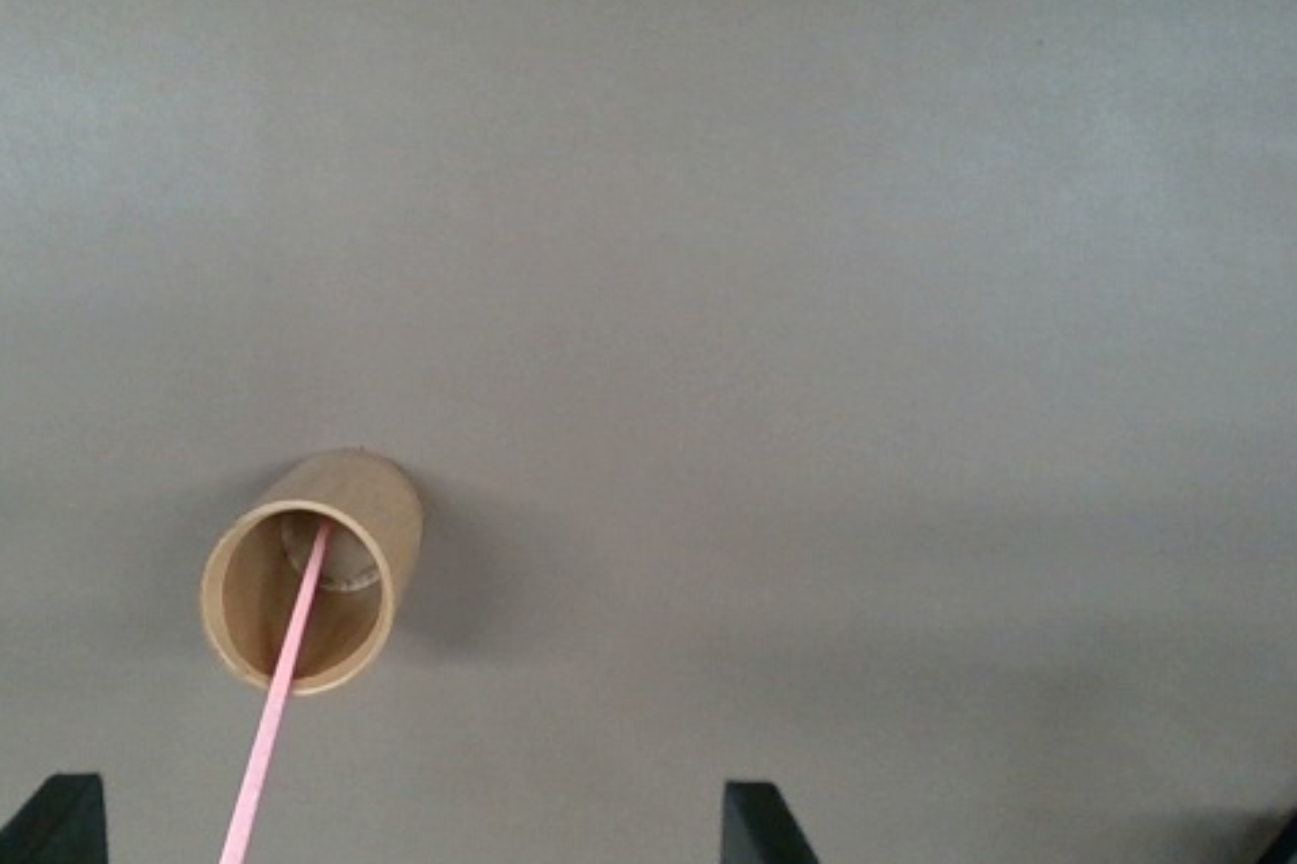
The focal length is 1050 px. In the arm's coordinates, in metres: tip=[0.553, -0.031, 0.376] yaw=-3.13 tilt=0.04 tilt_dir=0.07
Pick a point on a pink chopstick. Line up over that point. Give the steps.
Pink chopstick: at (236, 838)
Going straight down, the gripper lands at: (494, 451)
Gap right in the image ~ -0.084 m
Gap up in the image ~ -0.106 m
Image right, in the arm's axes = (cos(yaw), sin(yaw)) = (cos(-3.13), sin(-3.13)) = (-1.000, -0.012)
Image up, in the arm's axes = (-sin(yaw), cos(yaw)) = (0.012, -1.000)
Move = gap right * image right + gap up * image up = -0.084 * (-1.000, -0.012) + (-0.106) * (0.012, -1.000) = (0.083, 0.107) m
Target = tip + move = (0.553, -0.031) + (0.083, 0.107) = (0.636, 0.076) m
Length of the move = sqrt(0.083**2 + 0.107**2) = 0.135 m
Lined up to begin with (within 0.02 m)? 0.135 >= 0.02, so no
